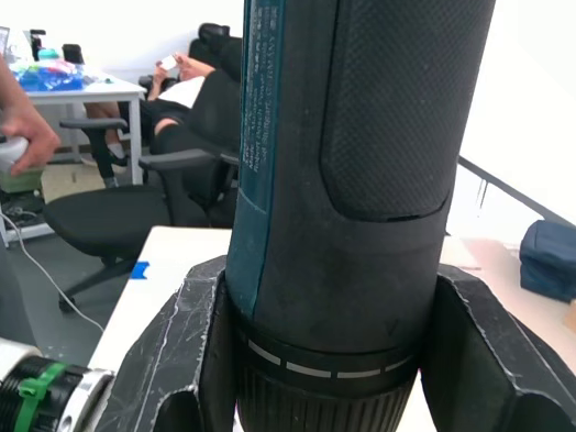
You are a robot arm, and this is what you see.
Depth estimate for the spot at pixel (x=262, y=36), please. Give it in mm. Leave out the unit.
62
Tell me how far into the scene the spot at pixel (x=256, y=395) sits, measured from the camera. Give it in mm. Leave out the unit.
80
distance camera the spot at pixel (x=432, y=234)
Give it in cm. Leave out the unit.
6.7
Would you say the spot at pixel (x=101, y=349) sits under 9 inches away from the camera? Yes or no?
no
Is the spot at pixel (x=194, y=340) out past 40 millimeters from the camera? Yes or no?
yes
